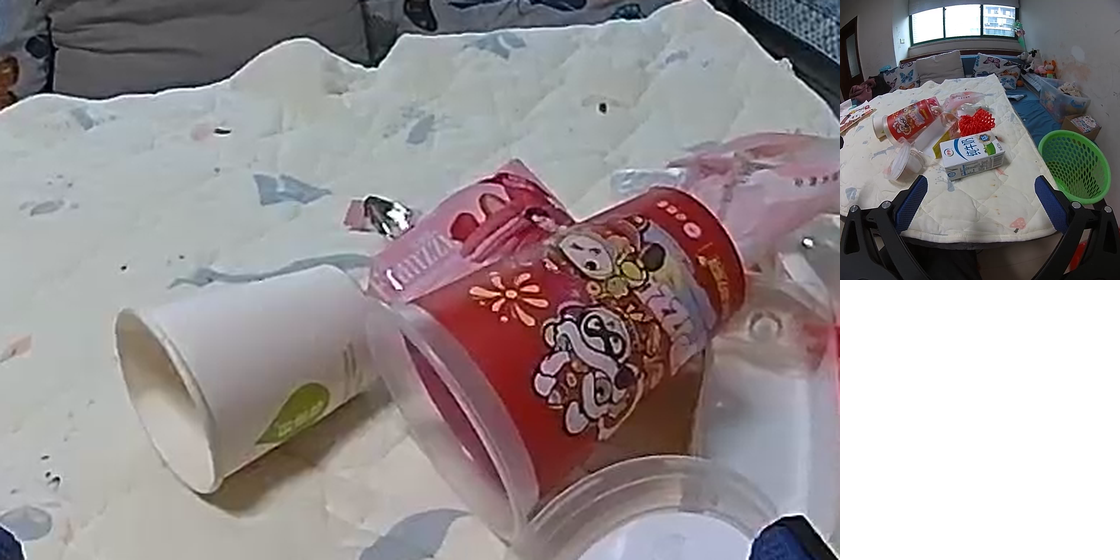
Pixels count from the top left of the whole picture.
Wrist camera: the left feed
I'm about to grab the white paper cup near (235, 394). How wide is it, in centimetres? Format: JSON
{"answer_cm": 6.4}
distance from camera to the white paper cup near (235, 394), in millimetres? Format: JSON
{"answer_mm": 296}
